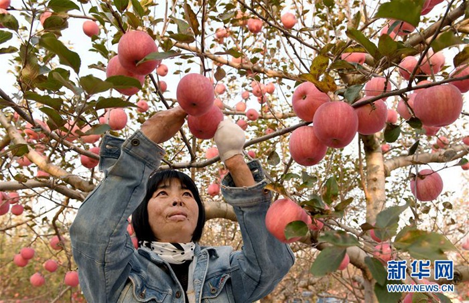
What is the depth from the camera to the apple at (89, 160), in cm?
229.7
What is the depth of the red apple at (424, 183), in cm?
176.4
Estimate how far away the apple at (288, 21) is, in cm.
301.4
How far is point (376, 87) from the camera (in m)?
1.393
